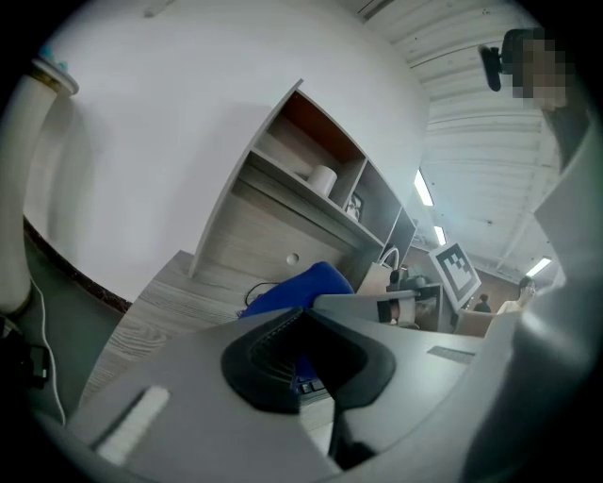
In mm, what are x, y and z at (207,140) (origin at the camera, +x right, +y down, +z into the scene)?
(-294, -316, 346)

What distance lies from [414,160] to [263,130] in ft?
3.740

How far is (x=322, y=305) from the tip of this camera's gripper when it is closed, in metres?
0.027

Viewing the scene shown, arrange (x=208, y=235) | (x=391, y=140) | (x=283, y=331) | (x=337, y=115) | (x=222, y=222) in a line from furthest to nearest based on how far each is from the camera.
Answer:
(x=391, y=140) > (x=337, y=115) > (x=222, y=222) > (x=208, y=235) > (x=283, y=331)

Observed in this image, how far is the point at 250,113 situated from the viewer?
370 mm

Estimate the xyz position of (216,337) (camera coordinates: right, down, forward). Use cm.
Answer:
(-4.5, 5.2, 6.1)

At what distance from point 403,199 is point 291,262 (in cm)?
87.2

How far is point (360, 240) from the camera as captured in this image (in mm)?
664

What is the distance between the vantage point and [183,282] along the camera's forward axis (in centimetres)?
26.1

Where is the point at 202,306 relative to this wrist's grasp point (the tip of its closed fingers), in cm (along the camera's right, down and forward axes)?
(-20.7, 7.9, 12.7)

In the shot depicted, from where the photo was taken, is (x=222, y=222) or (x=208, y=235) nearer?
(x=208, y=235)

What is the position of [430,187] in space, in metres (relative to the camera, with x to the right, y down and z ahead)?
(2.601, -1.072, 2.189)

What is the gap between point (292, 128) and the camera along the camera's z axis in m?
0.418

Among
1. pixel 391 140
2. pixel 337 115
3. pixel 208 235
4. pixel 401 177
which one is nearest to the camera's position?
pixel 208 235

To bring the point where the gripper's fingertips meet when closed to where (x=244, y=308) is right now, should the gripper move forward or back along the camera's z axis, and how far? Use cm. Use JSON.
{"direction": "forward", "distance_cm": 19.5}

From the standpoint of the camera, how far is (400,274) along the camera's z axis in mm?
161

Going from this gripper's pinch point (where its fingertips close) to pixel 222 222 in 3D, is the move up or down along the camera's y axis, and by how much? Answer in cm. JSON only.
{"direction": "up", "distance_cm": 11.0}

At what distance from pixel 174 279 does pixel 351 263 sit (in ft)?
2.272

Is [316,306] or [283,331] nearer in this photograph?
[283,331]

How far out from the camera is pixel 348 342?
64 millimetres

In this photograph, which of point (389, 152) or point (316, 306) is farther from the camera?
point (389, 152)

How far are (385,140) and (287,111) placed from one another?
636 mm

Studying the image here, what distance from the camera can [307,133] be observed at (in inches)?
17.16

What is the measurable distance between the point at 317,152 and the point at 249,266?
48.8 cm

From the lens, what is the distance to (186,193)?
0.348m

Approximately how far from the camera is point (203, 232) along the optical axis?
280 mm

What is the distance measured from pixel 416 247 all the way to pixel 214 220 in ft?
21.192
